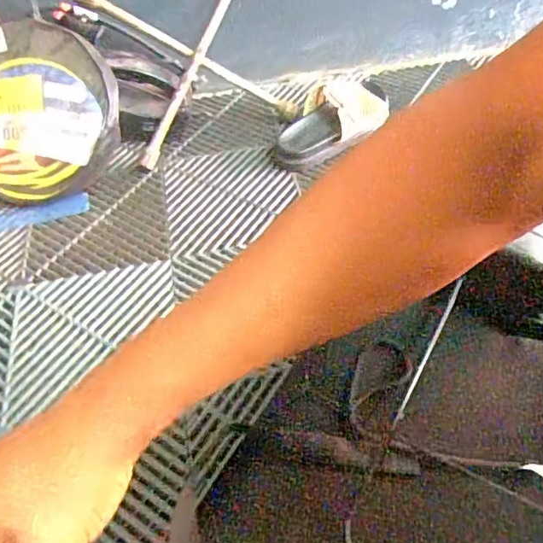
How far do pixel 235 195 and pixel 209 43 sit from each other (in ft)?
1.270

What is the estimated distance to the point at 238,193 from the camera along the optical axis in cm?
79.3

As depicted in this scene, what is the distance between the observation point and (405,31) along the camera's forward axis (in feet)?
3.150

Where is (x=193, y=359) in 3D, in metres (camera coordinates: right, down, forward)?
(-0.041, 0.046, 0.285)

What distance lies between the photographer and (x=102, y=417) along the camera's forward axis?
28.0 cm

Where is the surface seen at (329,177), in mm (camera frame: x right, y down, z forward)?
(29, -47, 259)

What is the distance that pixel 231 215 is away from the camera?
0.775 metres

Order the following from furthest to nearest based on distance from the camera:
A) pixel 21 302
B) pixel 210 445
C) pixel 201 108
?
pixel 201 108, pixel 21 302, pixel 210 445

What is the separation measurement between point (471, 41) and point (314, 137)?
45.7 centimetres

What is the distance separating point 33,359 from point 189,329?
45.2 cm

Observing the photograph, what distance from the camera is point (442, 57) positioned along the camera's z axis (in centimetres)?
102.2

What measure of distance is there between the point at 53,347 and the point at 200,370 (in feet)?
1.483

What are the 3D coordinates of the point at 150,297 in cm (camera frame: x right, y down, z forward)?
(-15.7, 3.3, 70.9)

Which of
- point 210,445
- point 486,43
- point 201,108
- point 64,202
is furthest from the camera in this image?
point 486,43

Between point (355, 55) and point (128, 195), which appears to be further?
point (355, 55)

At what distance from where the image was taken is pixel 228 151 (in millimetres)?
854

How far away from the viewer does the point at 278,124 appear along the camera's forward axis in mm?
887

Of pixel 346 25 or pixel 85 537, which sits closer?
pixel 85 537

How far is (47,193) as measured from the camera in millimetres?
802

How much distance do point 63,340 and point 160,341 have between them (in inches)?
17.11

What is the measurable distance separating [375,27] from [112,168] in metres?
0.545

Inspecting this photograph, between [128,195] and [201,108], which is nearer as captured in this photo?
[128,195]

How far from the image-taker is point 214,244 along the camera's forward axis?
0.750m
